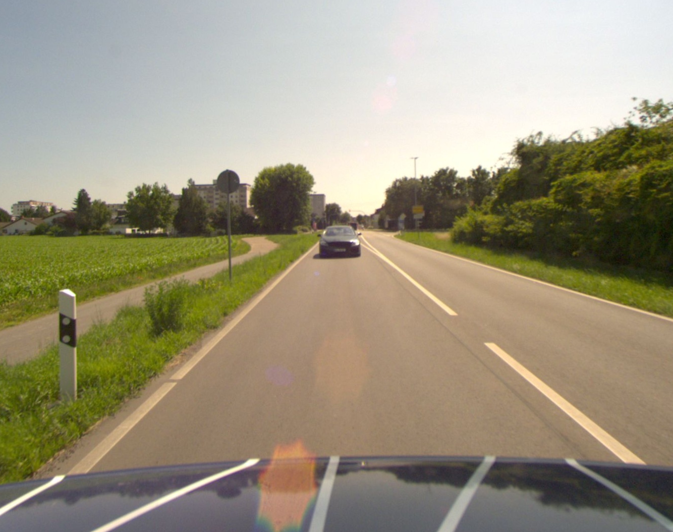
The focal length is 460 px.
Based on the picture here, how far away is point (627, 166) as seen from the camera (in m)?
14.0

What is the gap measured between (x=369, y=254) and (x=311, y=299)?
13187 mm

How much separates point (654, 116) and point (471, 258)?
918cm

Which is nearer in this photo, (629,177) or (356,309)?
(356,309)

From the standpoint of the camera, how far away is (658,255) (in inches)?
436

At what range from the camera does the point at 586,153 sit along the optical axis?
17269 mm

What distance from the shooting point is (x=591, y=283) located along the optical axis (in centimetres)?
1109

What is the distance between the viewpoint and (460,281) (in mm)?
12667

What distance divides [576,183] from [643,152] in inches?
81.3

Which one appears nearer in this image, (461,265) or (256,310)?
(256,310)

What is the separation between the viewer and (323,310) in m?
8.94

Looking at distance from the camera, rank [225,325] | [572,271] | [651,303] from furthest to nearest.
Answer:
[572,271], [651,303], [225,325]

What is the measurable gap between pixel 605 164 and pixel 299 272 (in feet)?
36.1

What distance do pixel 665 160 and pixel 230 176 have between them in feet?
38.8

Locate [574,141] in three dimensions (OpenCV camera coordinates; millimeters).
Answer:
(12174, -6374, 22934)

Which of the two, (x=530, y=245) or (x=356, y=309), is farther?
(x=530, y=245)

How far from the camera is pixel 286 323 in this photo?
7889 mm

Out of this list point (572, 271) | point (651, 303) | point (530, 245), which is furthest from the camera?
point (530, 245)

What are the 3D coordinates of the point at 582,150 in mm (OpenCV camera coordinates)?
(10271, -4843, 18806)

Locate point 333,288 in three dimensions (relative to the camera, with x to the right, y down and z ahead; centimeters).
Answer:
(-6, 55, 1164)

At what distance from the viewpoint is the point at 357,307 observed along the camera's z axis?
9.07 meters

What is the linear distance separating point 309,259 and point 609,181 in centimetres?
1212

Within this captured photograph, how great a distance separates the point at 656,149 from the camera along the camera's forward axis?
546 inches
